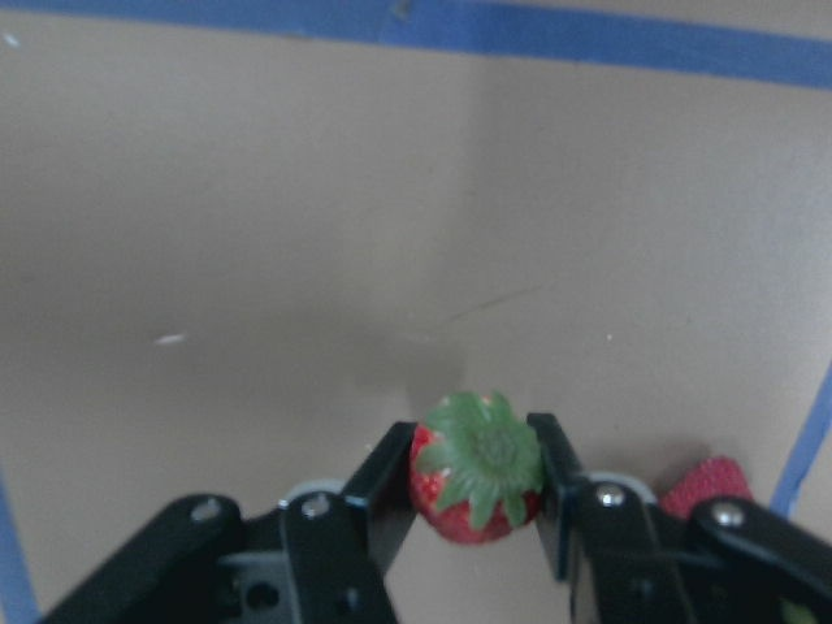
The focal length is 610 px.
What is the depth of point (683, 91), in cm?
15.4
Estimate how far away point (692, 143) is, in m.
0.160
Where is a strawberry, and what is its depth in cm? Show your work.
Position in the image: (475, 458)
Edge pixels: (476, 394), (476, 542)
Size in pixels = 542 − 394 = 148 px
True size ≈ 3.2 cm
Distance = focal length × true size ÷ size in pixels = 610 × 3.2 ÷ 148 = 13.2 cm
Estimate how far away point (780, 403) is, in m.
0.198
